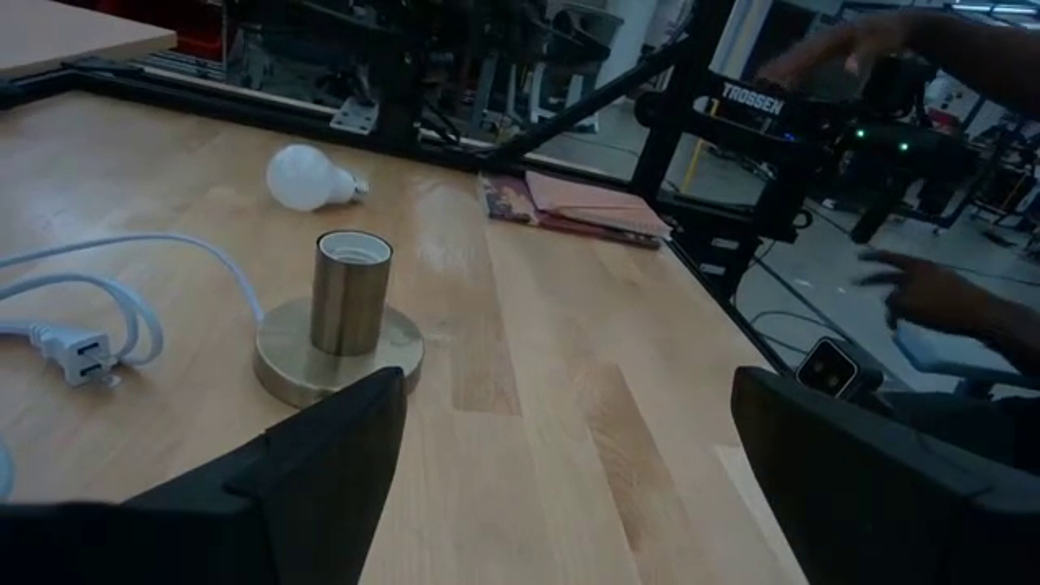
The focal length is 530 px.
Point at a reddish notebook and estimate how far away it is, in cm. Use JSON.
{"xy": [579, 202], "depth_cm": 65.3}
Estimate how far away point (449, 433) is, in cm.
29.9
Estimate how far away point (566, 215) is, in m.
0.61
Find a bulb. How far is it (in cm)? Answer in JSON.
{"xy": [309, 184], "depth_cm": 47.1}
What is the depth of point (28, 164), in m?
0.41
